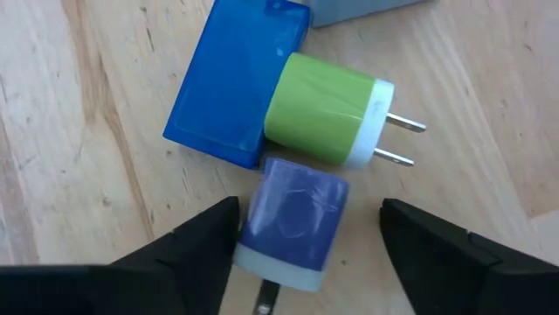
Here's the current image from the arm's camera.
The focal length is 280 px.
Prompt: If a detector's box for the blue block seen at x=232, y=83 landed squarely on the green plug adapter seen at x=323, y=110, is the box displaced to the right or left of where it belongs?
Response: right

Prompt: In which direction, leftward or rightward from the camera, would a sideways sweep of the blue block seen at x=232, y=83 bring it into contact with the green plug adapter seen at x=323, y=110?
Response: rightward

